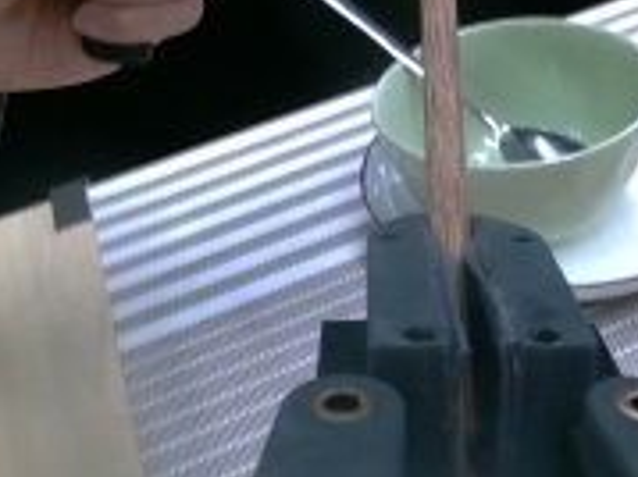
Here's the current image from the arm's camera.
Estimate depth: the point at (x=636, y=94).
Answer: 32.3 cm
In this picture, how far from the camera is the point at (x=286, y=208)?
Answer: 41.6 cm
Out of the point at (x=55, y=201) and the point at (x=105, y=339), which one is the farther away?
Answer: the point at (x=55, y=201)
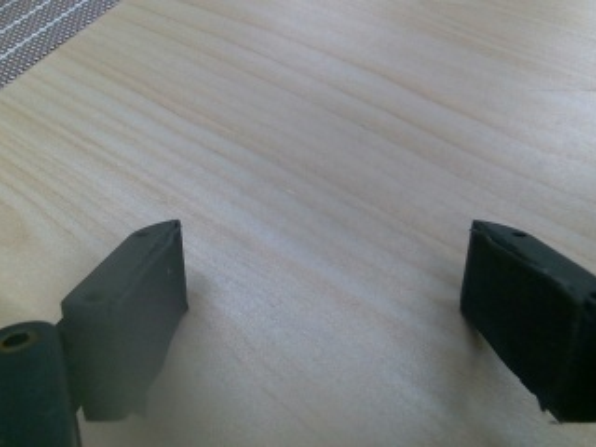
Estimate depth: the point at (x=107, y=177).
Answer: 12.2 cm
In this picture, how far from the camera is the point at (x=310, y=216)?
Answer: 11.6 cm
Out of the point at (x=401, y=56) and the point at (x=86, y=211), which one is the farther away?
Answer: the point at (x=401, y=56)
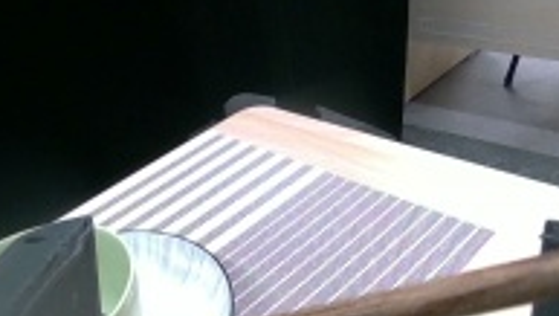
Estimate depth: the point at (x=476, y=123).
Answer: 183.7 cm
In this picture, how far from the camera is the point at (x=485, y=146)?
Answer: 172.7 cm
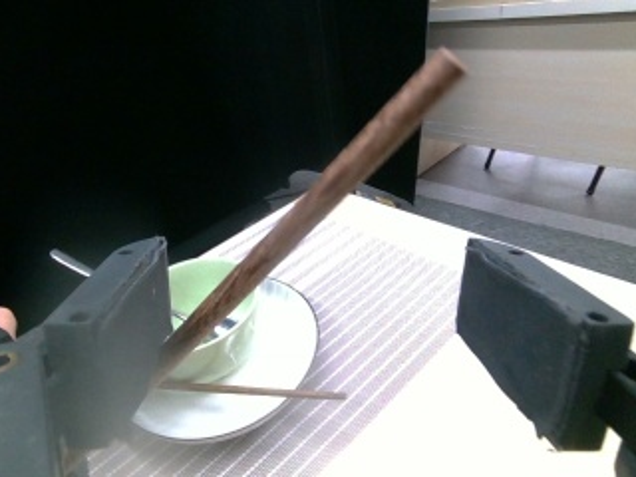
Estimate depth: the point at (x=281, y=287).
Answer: 41.9 cm
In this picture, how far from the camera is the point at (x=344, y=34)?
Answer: 138.3 cm
